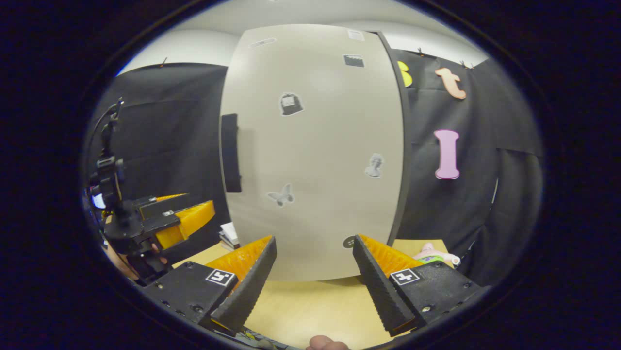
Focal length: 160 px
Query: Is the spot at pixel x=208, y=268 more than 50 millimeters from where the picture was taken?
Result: yes
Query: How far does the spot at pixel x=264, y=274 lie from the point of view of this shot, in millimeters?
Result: Looks like 99 millimeters.
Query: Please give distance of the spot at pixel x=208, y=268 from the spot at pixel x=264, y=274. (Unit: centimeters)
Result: I get 4.7 centimeters.
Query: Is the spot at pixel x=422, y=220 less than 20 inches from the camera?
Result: no
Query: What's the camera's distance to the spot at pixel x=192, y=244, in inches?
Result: Its depth is about 27.2 inches.
